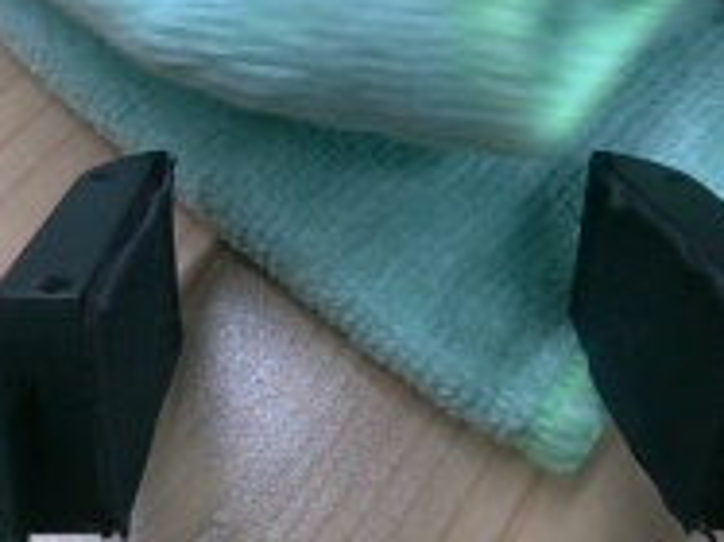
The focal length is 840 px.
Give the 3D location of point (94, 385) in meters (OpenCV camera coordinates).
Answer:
(-0.022, 0.010, 0.070)

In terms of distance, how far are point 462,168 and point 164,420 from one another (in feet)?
0.16

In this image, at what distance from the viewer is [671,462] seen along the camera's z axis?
8.0 centimetres

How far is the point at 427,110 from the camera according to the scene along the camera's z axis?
0.08m

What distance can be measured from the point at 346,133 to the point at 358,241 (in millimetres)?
15

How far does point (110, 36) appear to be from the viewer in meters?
0.10

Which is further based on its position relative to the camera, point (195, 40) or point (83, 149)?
point (83, 149)

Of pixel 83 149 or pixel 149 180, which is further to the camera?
pixel 83 149

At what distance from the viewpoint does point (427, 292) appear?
9.9 cm

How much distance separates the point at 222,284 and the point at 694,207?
0.184 feet

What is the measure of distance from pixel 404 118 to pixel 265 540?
0.05m

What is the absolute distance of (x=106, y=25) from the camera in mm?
95

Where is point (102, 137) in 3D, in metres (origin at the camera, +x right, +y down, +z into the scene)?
(-0.036, -0.019, 0.114)

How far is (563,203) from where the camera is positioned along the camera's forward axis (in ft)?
0.35

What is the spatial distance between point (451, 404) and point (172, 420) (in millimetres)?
34

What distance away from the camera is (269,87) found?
87 millimetres

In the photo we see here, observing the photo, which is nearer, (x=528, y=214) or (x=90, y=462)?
(x=90, y=462)

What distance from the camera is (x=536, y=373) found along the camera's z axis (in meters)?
0.10

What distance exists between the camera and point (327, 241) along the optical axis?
3.97 inches

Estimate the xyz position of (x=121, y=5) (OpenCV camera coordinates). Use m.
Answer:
(-0.027, -0.030, 0.093)
